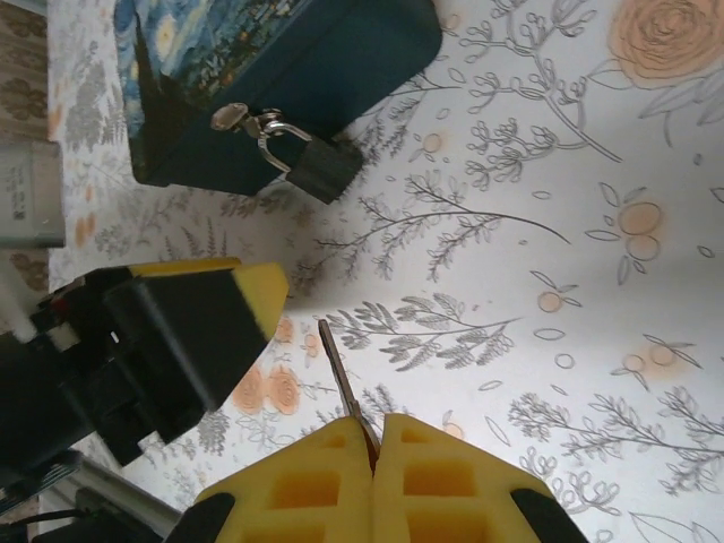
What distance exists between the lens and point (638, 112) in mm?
151

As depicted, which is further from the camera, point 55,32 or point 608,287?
point 55,32

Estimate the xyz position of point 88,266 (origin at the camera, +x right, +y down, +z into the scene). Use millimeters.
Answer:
(-331, -6, 523)

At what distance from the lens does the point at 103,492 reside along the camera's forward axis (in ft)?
1.55

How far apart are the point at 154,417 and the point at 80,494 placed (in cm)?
47.0

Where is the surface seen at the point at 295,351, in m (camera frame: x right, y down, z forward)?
(-0.042, 0.049, 0.269)

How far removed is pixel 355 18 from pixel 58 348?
6.61 inches

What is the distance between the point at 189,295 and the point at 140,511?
1.187 feet

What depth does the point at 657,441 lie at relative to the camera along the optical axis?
145 millimetres

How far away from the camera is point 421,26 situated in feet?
0.62

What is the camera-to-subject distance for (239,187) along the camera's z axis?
0.928 feet

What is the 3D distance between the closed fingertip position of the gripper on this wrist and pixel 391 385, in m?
0.13

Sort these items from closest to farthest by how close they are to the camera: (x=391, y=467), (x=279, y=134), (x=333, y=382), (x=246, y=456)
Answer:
(x=391, y=467) < (x=279, y=134) < (x=333, y=382) < (x=246, y=456)

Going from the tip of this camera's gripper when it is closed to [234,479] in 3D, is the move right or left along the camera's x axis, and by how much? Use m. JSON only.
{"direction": "left", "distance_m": 0.021}

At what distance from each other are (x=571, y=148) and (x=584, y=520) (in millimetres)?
138

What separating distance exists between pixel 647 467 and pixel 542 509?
120 mm

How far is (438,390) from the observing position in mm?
202

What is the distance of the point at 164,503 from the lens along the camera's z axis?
0.39 m

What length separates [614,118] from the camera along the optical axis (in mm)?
155

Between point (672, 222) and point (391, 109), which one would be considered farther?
point (391, 109)

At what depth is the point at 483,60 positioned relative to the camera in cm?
18.9

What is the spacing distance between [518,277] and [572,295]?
0.02 meters

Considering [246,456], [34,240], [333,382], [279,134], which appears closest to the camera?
[34,240]

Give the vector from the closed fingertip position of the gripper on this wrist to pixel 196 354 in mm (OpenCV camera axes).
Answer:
(-67, -3, 77)

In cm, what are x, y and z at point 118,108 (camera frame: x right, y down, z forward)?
(-26.5, -17.5, 47.0)

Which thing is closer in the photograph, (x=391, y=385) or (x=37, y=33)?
(x=391, y=385)

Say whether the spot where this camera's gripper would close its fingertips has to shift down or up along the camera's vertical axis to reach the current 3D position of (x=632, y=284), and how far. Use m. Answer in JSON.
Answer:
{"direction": "up", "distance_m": 0.031}
